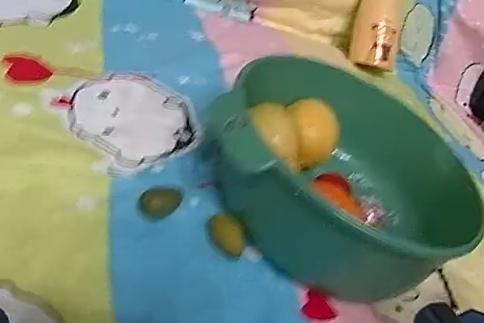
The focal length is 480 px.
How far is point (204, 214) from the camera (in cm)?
30.8
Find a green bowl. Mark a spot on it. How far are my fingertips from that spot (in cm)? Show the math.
Where the fingertips would meet: at (216, 294), depth ≈ 13.1 cm
Green bowl: at (395, 162), depth ≈ 40.4 cm
Forward = object depth - fingertip depth = 40.4 - 13.1 = 27.3 cm
Right of the fingertips ≈ 15.8 cm
Down from the fingertips ≈ -4.1 cm
Total distance = √(forward² + right² + down²) = √(27.3² + 15.8² + (-4.1)²) = 31.8 cm
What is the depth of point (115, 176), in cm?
29.9
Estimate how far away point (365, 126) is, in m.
0.41
